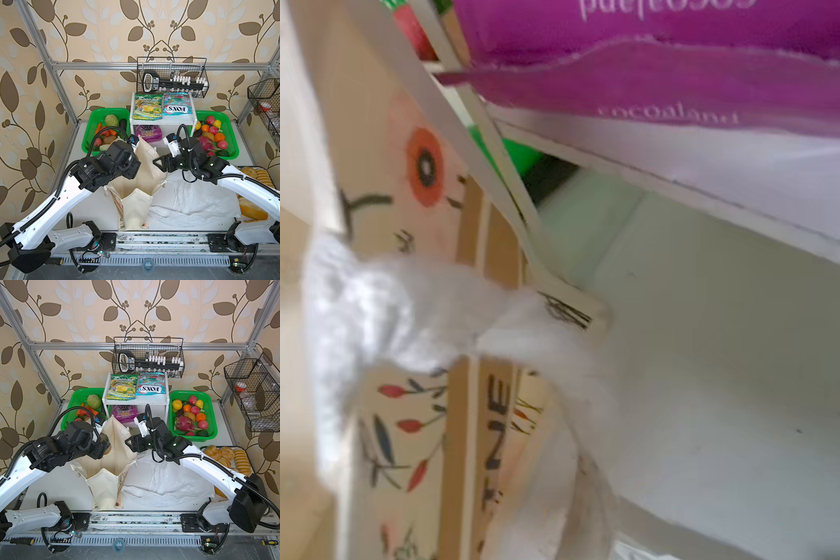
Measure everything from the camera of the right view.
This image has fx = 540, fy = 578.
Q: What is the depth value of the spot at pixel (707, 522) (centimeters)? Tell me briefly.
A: 29.8 centimeters.
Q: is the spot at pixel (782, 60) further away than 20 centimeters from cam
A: no
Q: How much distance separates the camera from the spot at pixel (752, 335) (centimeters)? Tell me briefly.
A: It's about 33.4 centimeters away.
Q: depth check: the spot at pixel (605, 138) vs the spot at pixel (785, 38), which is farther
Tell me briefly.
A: The spot at pixel (605, 138) is further.
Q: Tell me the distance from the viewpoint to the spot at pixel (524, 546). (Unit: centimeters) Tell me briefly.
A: The camera is 30.9 centimeters from the spot at pixel (524, 546).
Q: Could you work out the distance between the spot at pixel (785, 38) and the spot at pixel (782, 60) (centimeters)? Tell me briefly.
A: They're about 0.5 centimeters apart.
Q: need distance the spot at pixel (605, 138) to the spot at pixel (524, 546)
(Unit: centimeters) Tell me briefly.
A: ~22.0 centimeters
